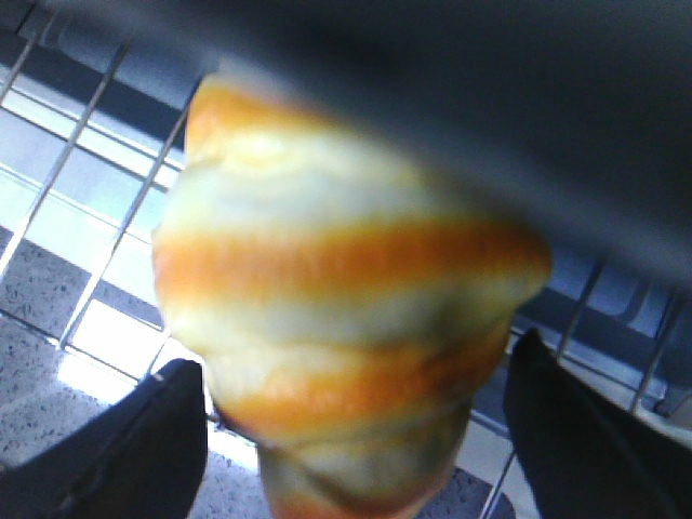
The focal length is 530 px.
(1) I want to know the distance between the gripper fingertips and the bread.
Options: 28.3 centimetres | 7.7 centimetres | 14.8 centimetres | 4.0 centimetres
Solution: 4.0 centimetres
